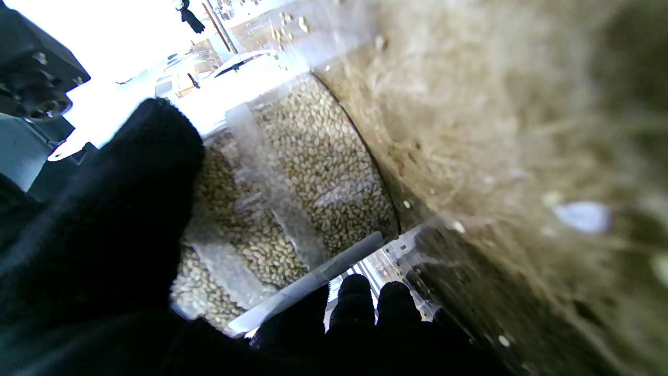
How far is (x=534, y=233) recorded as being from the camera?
4.2 cm

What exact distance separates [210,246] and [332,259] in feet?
0.122

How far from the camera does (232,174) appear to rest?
0.275ft

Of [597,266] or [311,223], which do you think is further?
[311,223]

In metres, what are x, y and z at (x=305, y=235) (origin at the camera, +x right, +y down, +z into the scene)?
(-0.010, 0.013, 0.088)

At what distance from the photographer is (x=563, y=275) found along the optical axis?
0.041 metres

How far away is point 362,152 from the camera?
0.287 ft

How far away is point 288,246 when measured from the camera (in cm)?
8.8

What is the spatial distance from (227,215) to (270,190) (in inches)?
0.55

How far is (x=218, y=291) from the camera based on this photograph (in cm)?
8.6

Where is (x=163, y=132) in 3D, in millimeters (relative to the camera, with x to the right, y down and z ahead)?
(-43, -15, 70)

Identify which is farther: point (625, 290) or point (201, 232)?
point (201, 232)

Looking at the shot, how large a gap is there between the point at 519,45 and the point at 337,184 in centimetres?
6.3

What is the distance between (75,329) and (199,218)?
37mm

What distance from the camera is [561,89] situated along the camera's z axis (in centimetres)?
2.7

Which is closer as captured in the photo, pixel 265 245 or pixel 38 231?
pixel 38 231

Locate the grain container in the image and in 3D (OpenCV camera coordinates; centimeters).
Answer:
(293, 183), at (-1.3, -0.3, 8.6)

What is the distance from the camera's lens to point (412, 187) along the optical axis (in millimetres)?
73
